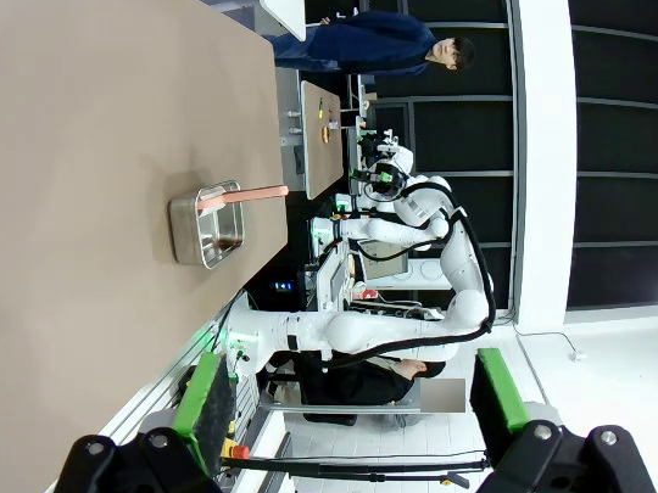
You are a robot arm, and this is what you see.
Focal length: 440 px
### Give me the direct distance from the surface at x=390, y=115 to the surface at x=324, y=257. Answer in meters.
2.30 m

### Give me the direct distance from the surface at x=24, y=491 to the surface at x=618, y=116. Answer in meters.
4.70 m

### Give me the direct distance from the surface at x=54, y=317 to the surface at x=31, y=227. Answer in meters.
0.10 m

